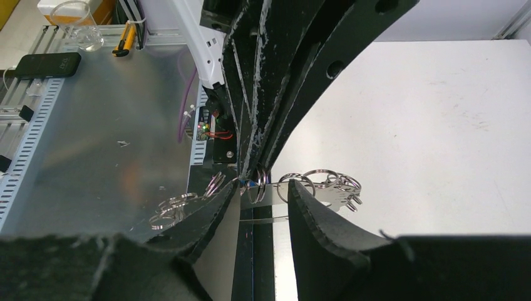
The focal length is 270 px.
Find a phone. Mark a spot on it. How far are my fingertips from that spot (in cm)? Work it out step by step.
Where the fingertips would meet: at (263, 185), depth ≈ 14.9 cm
Phone: at (47, 65), depth ≈ 67.6 cm
Forward = object depth - fingertip depth = 67.6 - 14.9 = 52.7 cm
Right of the fingertips ≈ -55.2 cm
Down from the fingertips ≈ -23.8 cm
Straight-line distance = √(forward² + right² + down²) = √(52.7² + (-55.2)² + (-23.8)²) = 79.9 cm
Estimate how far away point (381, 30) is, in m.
0.11
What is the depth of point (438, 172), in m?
0.54
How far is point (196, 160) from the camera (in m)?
0.56
